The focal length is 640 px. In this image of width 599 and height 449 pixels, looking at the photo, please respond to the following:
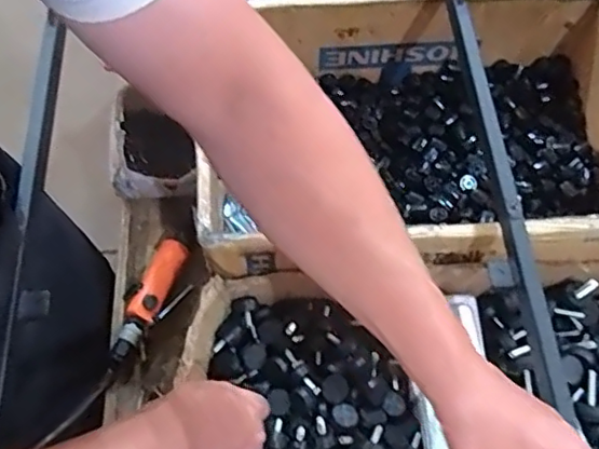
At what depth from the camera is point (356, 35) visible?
0.856 meters

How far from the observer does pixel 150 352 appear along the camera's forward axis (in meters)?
0.814

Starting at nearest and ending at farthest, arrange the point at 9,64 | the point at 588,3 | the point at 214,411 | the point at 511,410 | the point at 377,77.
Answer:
1. the point at 511,410
2. the point at 214,411
3. the point at 9,64
4. the point at 588,3
5. the point at 377,77

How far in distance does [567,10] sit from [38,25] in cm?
66.4

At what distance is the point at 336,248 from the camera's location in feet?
1.414

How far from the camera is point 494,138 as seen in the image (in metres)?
0.648

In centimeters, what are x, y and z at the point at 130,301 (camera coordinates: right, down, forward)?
(-21.1, 9.6, 79.1)

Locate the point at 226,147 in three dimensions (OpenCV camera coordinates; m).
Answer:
(-0.049, -0.052, 0.428)

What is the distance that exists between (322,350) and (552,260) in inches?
10.51

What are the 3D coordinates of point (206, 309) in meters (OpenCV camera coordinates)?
(-0.096, 0.088, 0.658)

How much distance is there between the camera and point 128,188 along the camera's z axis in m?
0.838

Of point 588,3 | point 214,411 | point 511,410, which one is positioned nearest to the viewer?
point 511,410

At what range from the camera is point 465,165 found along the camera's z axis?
861 mm

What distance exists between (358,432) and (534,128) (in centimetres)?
49.3

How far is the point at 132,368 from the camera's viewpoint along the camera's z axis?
0.790 metres

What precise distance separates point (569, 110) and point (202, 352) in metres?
0.602

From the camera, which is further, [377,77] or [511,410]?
[377,77]

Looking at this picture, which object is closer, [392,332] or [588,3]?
[392,332]

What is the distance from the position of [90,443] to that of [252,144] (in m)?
0.241

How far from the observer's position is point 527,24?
885 mm

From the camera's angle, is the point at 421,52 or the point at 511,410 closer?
the point at 511,410

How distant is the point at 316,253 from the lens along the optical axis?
44.0cm

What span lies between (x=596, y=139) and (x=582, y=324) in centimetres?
27.5
